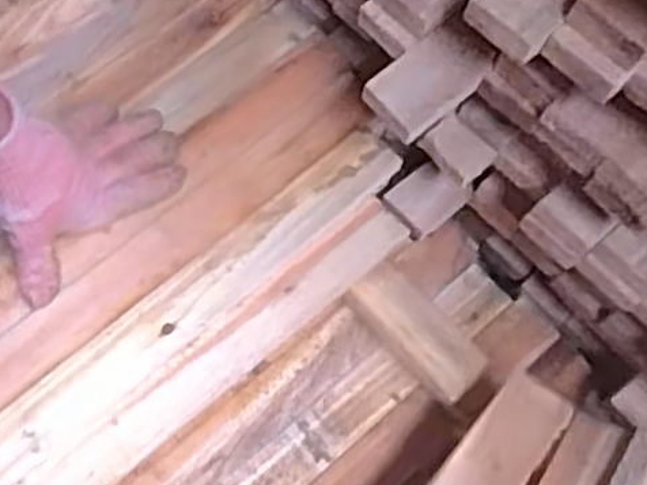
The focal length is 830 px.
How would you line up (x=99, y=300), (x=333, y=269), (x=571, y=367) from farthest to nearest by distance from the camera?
(x=571, y=367)
(x=333, y=269)
(x=99, y=300)

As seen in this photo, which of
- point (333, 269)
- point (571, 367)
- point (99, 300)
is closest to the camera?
point (99, 300)

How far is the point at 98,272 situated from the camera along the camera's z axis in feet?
1.871

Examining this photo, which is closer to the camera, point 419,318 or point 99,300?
point 99,300

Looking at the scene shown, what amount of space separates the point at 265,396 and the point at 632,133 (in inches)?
12.28

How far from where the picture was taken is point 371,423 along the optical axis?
636mm

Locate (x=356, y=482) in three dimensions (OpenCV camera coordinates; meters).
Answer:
(0.022, 0.174, 0.621)

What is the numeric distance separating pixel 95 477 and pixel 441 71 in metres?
0.341

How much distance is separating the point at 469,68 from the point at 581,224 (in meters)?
0.123

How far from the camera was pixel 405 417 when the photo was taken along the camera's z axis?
2.098ft

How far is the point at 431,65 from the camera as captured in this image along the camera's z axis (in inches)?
20.45

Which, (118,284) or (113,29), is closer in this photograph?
(118,284)

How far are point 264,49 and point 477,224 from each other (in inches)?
8.82

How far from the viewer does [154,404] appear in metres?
0.568

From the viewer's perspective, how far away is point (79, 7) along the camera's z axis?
66.0 cm

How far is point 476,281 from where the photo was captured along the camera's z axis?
688 mm

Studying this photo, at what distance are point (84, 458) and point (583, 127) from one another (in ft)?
1.215

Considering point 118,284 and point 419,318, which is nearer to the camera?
point 118,284

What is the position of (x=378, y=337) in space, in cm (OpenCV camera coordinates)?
(3.9, 7.2, 64.8)

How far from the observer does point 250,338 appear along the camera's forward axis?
59.3 cm

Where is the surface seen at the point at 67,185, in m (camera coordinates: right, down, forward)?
(-0.169, -0.038, 0.527)

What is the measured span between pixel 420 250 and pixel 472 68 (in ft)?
0.704

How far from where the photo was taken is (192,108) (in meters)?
0.627
